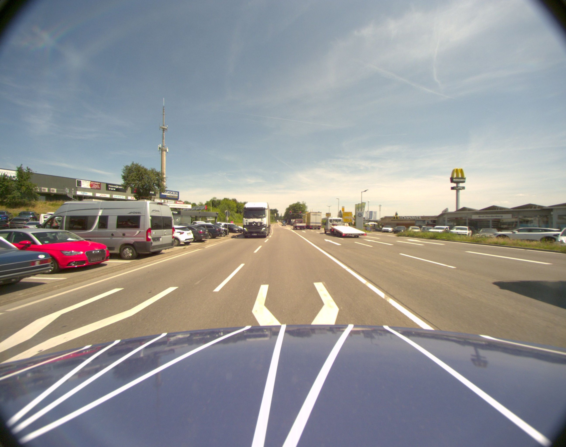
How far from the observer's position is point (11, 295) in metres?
4.94

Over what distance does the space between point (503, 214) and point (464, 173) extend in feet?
68.3

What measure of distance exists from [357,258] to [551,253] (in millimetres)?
9420

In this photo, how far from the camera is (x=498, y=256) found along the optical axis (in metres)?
9.06

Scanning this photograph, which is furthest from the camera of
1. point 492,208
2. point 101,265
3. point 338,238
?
point 492,208

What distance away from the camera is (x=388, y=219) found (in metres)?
52.9

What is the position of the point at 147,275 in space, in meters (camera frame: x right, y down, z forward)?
(-4.60, 1.67, 6.67)

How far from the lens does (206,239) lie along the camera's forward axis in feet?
55.3

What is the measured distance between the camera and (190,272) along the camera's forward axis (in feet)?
22.9

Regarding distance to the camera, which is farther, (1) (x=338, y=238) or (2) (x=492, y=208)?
(2) (x=492, y=208)

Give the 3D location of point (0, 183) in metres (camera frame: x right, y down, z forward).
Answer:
(-55.49, -8.30, 38.84)

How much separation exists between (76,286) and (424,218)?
59300 mm

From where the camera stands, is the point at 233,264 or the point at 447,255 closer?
the point at 233,264

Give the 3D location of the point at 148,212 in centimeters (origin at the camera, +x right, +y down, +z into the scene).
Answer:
(-612, -59, 896)

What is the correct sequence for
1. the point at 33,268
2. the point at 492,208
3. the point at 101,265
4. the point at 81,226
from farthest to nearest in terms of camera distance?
the point at 492,208, the point at 81,226, the point at 101,265, the point at 33,268

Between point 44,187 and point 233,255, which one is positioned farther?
point 44,187

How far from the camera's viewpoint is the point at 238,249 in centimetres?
1263

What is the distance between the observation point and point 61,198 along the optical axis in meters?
52.7

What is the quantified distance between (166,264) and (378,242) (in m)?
14.0

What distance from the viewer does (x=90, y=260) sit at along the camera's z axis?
22.6ft

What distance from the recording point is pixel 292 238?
19859 millimetres

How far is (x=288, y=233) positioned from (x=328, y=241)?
44.6 feet

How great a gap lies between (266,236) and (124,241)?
13.8 m
